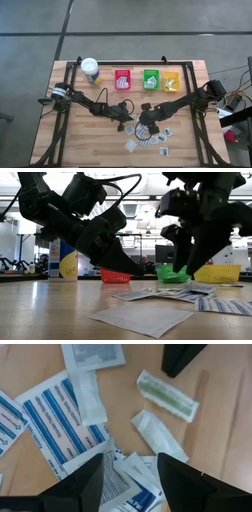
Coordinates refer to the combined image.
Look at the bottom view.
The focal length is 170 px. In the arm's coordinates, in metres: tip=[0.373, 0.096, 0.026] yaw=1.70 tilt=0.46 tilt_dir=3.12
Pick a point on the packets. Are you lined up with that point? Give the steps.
Packets: at (110, 445)
Spot straight below the gripper: (128, 459)
Offset right in the picture ≈ -0.015 m
Offset up in the picture ≈ 0.011 m
Picture right, in the arm's axes = (cos(yaw), sin(yaw)) = (cos(1.70), sin(1.70)) = (-0.129, 0.992)
Picture up, in the arm's axes = (-sin(yaw), cos(yaw)) = (-0.992, -0.129)
Move = offset right × picture right + offset up × picture up = -0.015 × (-0.129, 0.992) + 0.011 × (-0.992, -0.129) = (-0.009, -0.016) m
Target = tip + move = (0.373, 0.096) + (-0.009, -0.016) = (0.364, 0.080) m
Length of the move = √((-0.009)² + (-0.016)²) = 0.018 m
Lined up (within 0.02 m)? 0.018 < 0.02, so yes
